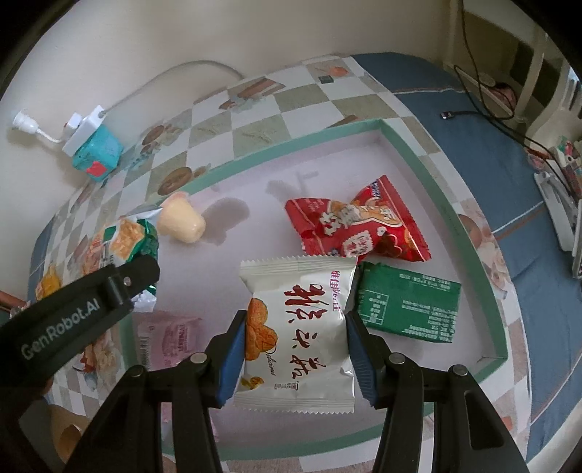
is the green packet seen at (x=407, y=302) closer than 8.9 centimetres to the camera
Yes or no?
no
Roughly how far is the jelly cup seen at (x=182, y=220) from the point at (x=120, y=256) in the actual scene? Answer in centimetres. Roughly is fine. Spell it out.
seven centimetres
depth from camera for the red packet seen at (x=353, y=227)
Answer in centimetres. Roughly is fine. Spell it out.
thirteen centimetres
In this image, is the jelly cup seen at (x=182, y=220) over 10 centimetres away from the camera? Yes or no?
yes
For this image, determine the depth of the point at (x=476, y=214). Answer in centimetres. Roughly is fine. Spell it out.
sixteen centimetres
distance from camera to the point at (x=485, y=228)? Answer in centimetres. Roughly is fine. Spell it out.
fifteen centimetres
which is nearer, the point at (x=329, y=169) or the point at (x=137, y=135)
the point at (x=329, y=169)
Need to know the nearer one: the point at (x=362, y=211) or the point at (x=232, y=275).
the point at (x=362, y=211)
